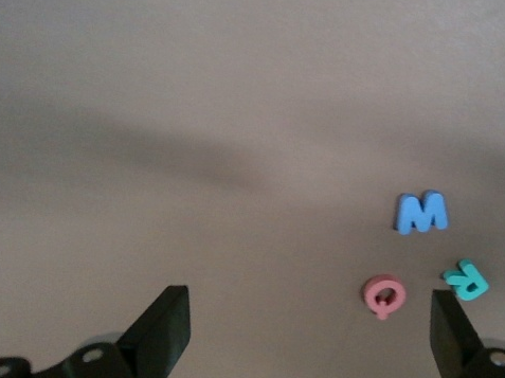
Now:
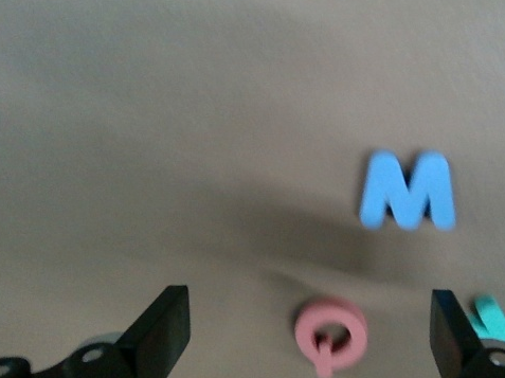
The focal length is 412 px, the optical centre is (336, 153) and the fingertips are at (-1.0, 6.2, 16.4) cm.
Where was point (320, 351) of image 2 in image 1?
[379, 305]
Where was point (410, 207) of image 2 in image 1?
[424, 221]
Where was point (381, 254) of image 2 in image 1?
[410, 247]
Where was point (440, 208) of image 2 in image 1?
[440, 220]
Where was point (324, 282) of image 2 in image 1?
[378, 265]
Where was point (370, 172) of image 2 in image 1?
[401, 206]
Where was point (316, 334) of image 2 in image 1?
[376, 296]
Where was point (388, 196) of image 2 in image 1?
[412, 217]
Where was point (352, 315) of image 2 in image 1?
[396, 282]
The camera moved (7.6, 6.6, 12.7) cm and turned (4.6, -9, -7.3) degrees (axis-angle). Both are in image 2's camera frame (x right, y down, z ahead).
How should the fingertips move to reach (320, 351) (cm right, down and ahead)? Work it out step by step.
Same point in image 1: (379, 305)
Lens distortion: small
Corrected for the turn = (379, 305) rotated by (-4.6, 9, 7.3) degrees = (425, 357)
Parallax in x = 425 - 320 = 105 px
Pixels from centre = 425 - 336 = 89 px
Depth = (focal length * move right - pixels from centre * move ahead) / parallax = (412 * 7.6 - 89 * 12.7) / 105 = (3131.2 - 1130.3) / 105 = 2000.9 / 105 = 19.1 cm
Right of the camera = (x - centre x) * depth / focal length = (320 - 336) * 19.1 / 412 = -0.7 cm
Down from the camera = (y - centre y) * depth / focal length = (351 - 153) * 19.1 / 412 = 9.2 cm
From the fingertips = (right, down, depth) - fingertips = (-0.7, 9.2, 19.1) - (-1.0, 6.2, 16.4) = (0.3, 3.0, 2.7) cm
Is that point where the fingertips would close? no
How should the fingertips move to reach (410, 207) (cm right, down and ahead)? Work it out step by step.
Same point in image 1: (424, 221)
Lens distortion: small
Corrected for the turn = (424, 221) rotated by (-4.6, 9, 7.3) degrees = (484, 275)
Parallax in x = 484 - 410 = 74 px
Pixels from centre = 484 - 336 = 148 px
Depth = (focal length * move right - pixels from centre * move ahead) / parallax = (412 * 7.6 - 148 * 12.7) / 74 = (3131.2 - 1879.6) / 74 = 1251.6 / 74 = 16.9 cm
Right of the camera = (x - centre x) * depth / focal length = (410 - 336) * 16.9 / 412 = 3.0 cm
Down from the camera = (y - centre y) * depth / focal length = (207 - 153) * 16.9 / 412 = 2.2 cm
From the fingertips = (right, down, depth) - fingertips = (3.0, 2.2, 16.9) - (-1.0, 6.2, 16.4) = (4.0, -4.0, 0.5) cm
Is that point where the fingertips would close? no
